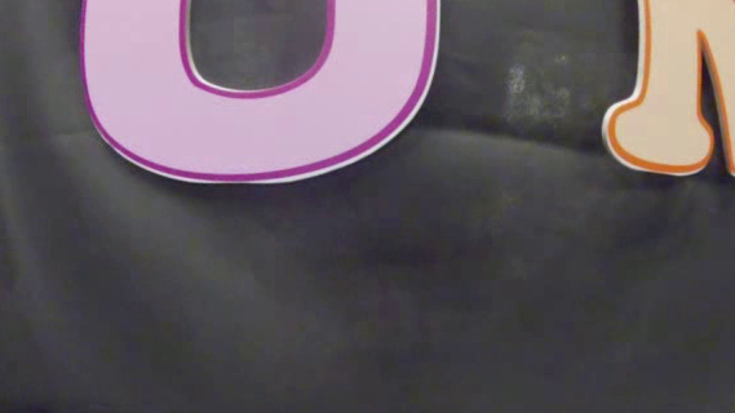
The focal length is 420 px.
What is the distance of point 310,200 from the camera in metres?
0.285

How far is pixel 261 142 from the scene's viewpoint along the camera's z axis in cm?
27.5

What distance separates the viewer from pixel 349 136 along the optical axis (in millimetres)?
267

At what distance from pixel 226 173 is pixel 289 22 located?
0.417ft

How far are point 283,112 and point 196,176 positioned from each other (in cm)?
8.2

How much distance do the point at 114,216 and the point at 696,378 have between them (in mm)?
580

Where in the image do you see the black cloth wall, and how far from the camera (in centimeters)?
(358, 316), 30.4 centimeters

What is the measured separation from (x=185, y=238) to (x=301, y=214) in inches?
3.82

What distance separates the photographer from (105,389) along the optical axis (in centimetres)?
34.7

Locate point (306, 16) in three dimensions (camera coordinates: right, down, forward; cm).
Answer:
(-3.8, -14.8, 25.3)

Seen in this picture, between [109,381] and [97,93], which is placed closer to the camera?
[97,93]

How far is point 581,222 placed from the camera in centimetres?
26.8

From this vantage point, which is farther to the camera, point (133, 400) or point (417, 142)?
point (133, 400)

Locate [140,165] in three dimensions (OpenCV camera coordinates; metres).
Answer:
(-0.172, -0.046, 0.295)

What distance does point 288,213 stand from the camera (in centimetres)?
29.0

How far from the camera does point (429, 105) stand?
0.845 ft

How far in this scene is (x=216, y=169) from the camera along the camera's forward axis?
28.6 cm
